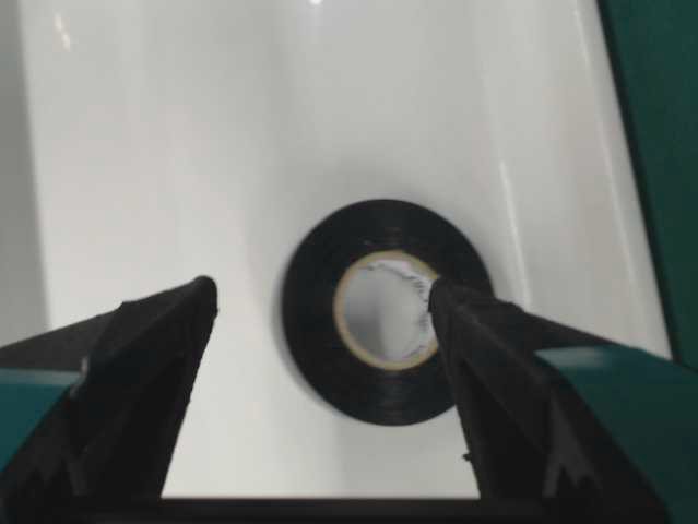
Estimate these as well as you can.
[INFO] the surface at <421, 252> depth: 9 inches
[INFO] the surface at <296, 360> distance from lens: 8 inches
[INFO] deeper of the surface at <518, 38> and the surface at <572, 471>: the surface at <518, 38>
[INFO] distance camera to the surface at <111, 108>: 9 inches
